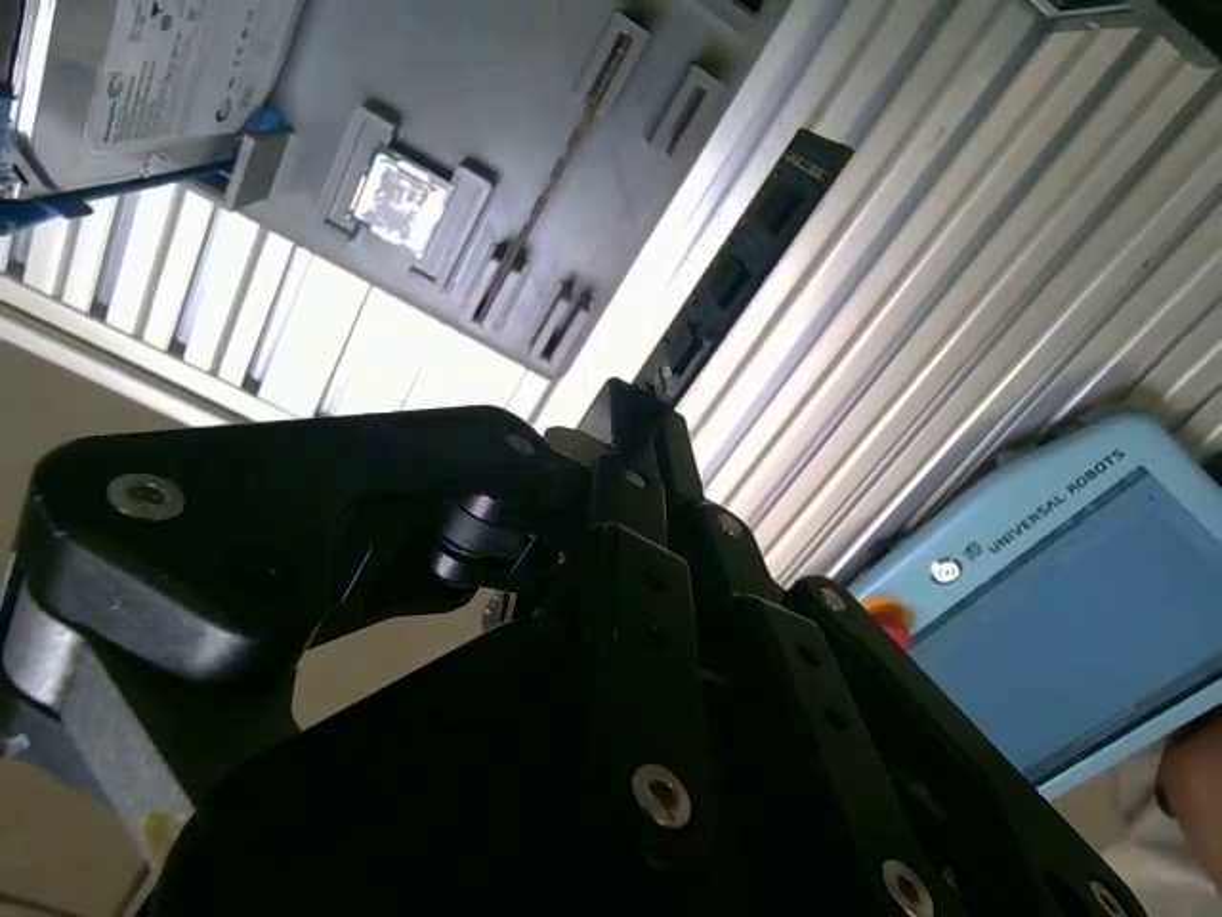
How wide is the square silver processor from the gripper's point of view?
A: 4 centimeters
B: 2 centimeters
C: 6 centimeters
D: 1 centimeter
A: 4 centimeters
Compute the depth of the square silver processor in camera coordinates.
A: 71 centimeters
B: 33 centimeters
B: 33 centimeters
